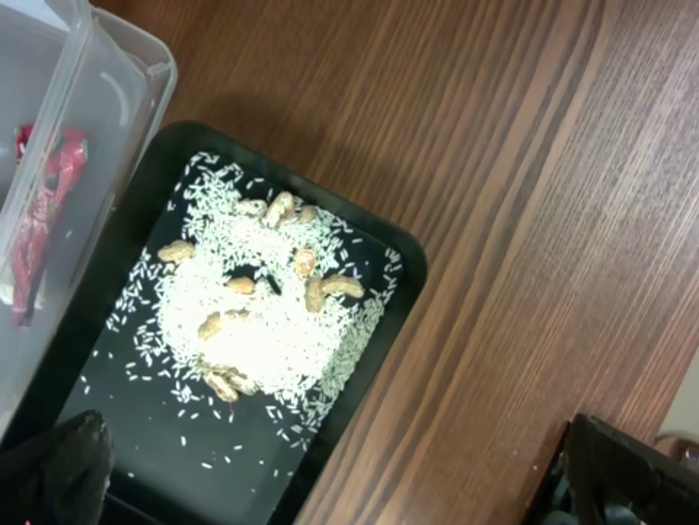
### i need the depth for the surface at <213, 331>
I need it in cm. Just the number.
32.1

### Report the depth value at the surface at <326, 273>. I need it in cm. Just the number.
32.2

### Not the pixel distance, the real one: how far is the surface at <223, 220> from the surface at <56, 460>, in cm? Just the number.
25.4

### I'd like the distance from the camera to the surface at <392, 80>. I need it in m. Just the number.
0.320

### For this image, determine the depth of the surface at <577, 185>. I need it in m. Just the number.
0.324

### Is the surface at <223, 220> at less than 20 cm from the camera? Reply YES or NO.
NO

